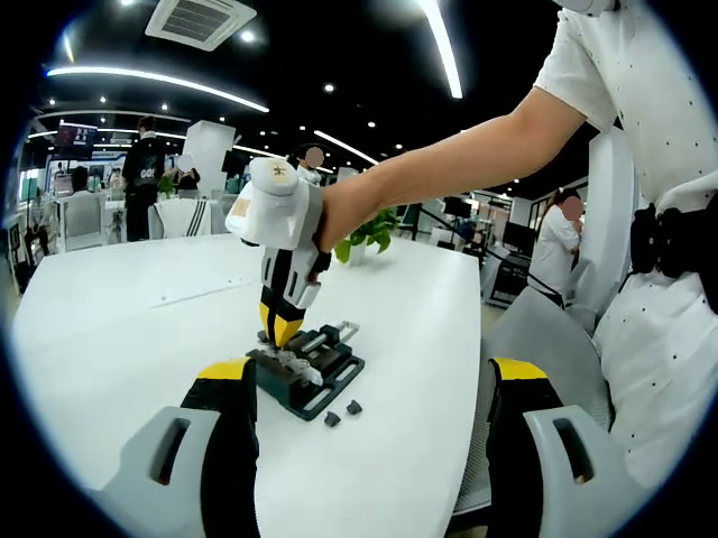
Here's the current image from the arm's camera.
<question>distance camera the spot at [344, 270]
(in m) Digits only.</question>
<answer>0.856</answer>
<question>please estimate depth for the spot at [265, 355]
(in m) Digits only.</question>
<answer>0.261</answer>
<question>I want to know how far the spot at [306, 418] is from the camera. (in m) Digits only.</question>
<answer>0.222</answer>
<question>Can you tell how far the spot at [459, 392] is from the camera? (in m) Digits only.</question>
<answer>0.307</answer>
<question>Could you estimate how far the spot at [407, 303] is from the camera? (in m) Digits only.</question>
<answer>0.649</answer>
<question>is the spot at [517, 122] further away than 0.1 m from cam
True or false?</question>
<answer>true</answer>
